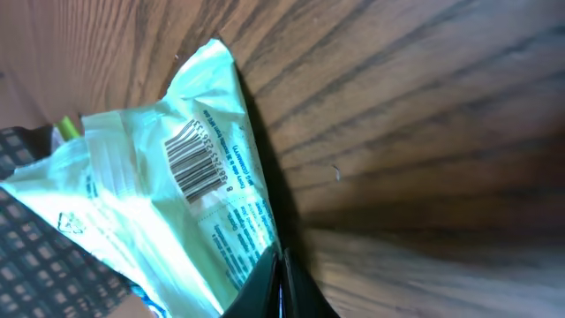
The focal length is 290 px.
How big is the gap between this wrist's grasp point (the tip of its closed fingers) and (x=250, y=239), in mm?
13

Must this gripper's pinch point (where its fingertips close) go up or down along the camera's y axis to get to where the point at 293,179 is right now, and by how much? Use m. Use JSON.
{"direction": "up", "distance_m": 0.027}

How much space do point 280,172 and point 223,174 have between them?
0.064ft

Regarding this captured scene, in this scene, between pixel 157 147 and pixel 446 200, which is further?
pixel 157 147

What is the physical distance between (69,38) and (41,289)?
1.403ft

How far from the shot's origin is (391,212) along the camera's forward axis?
0.076 meters

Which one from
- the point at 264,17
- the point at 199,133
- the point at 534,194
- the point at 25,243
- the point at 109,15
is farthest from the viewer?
the point at 25,243

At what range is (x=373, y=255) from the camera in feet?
0.291

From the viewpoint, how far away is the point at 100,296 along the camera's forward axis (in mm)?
480

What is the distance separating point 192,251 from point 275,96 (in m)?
0.061

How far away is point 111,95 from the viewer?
0.185 meters

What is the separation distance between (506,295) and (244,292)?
0.196 feet

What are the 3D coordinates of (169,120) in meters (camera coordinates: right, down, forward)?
(-0.039, -0.013, 0.101)

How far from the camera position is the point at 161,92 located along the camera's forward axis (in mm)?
134

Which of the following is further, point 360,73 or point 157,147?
point 157,147

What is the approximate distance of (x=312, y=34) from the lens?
67 millimetres

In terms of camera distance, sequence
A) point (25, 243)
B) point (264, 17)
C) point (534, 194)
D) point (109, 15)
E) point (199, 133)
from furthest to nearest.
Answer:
point (25, 243), point (109, 15), point (199, 133), point (264, 17), point (534, 194)

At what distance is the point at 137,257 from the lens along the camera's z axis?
4.50 inches

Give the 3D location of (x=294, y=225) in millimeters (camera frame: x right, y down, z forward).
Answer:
(6, 26, 111)

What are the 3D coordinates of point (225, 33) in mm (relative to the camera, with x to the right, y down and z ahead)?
(-16, -38, 86)

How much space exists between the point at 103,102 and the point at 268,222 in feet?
0.573

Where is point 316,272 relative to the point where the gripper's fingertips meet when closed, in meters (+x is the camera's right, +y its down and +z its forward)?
(0.015, 0.012, 0.022)

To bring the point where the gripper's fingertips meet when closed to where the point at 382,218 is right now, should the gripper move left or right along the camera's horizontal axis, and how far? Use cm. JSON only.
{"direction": "right", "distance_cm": 2.9}

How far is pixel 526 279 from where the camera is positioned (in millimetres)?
60

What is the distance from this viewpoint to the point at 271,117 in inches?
3.56

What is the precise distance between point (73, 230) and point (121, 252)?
0.072ft
